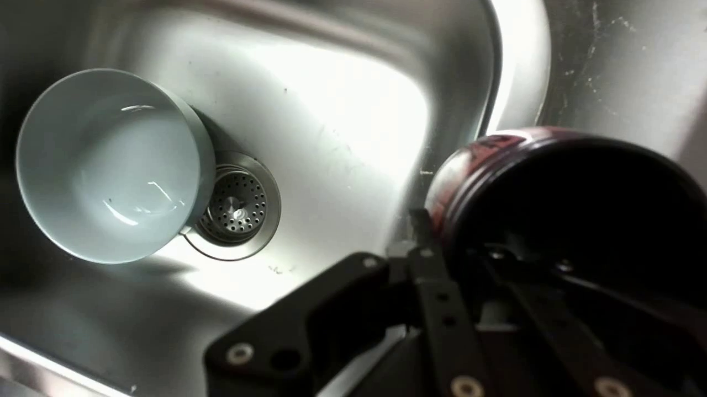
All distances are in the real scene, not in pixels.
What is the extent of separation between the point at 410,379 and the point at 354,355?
1.53 inches

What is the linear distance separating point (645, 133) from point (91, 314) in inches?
18.18

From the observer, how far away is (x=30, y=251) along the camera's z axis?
398mm

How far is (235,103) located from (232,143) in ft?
0.135

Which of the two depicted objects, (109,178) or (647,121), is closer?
(647,121)

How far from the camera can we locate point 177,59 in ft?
1.402

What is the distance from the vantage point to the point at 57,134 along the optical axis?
39.9 centimetres

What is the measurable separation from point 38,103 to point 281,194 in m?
0.234

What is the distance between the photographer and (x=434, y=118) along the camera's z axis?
38.6 centimetres

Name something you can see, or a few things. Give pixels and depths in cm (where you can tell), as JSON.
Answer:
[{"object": "sink", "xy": [326, 182], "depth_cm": 41.3}, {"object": "pale bowl", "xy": [111, 165], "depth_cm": 43.4}, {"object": "reddish cup", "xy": [574, 199]}, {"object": "drain", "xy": [238, 206], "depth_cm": 43.0}]

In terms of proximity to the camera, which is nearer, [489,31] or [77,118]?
[489,31]

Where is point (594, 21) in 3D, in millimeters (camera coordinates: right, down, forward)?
(138, -104, 236)

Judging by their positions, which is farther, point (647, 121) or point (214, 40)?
point (214, 40)

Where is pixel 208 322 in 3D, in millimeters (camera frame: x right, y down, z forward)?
(-156, 130, 427)

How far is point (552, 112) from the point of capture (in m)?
0.242

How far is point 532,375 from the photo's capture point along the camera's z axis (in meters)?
0.084

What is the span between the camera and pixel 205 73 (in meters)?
0.424

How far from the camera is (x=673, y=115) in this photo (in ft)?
0.760
